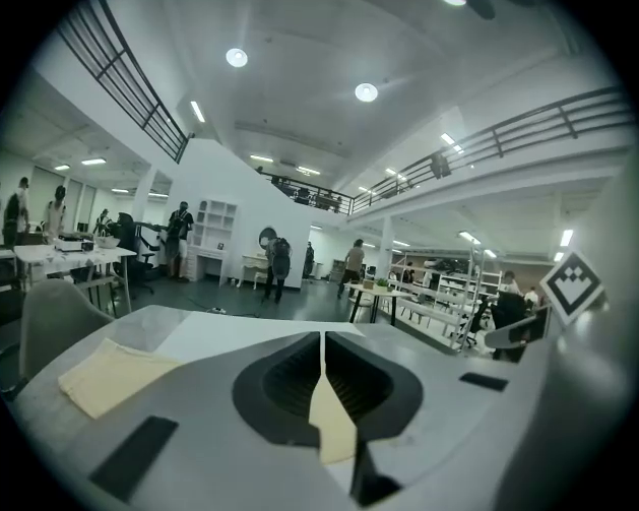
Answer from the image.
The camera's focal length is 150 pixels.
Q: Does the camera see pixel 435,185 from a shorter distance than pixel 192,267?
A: Yes.
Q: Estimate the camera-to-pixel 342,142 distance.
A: 5.45m.
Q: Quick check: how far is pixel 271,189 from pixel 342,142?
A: 4.04m.
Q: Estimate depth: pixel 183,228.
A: 2.54m.
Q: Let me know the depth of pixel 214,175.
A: 3.23m.
